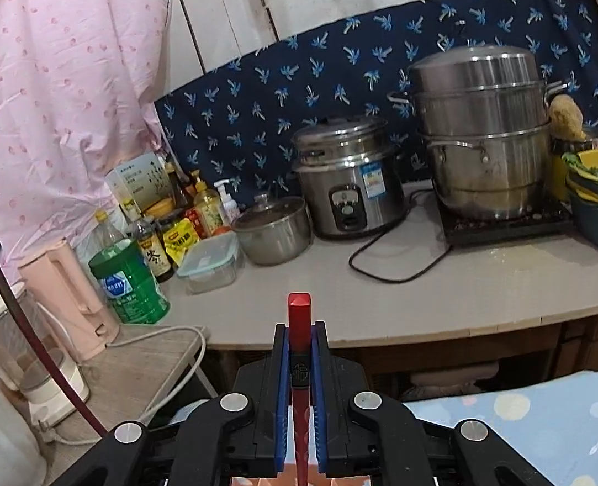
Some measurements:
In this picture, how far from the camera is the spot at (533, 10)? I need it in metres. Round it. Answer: 0.60
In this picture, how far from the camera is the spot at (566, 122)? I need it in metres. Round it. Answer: 0.53
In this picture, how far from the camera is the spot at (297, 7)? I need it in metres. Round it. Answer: 0.88
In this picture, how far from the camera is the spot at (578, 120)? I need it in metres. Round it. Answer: 0.53
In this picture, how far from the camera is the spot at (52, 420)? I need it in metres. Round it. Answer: 0.41
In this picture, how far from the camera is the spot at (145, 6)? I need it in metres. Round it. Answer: 0.85
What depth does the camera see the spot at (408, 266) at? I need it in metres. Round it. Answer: 0.62
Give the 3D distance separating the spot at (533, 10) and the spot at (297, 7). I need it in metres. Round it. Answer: 0.70
